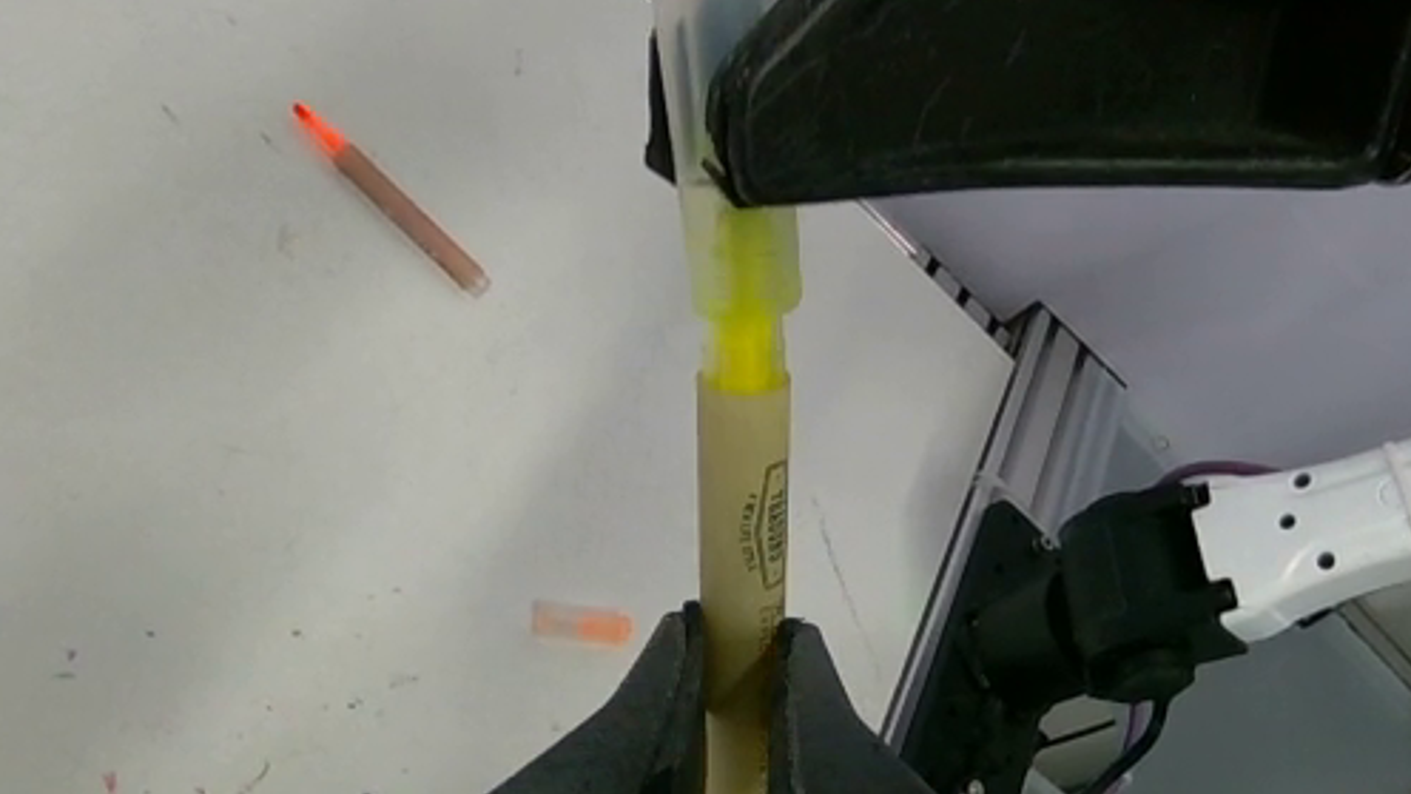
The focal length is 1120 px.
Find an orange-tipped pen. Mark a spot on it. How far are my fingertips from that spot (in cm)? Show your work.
Where the fingertips would meet: pixel (750, 644), depth ~ 14.9 cm
Orange-tipped pen: pixel (379, 189), depth ~ 47.4 cm
Forward = object depth - fingertip depth = 47.4 - 14.9 = 32.5 cm
Right of the fingertips ~ -17.2 cm
Down from the fingertips ~ -15.5 cm
Straight-line distance = sqrt(forward**2 + right**2 + down**2) = sqrt(32.5**2 + (-17.2)**2 + (-15.5)**2) = 39.9 cm
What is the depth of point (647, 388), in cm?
53.1
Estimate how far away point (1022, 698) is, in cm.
56.1
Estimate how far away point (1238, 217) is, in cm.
67.9
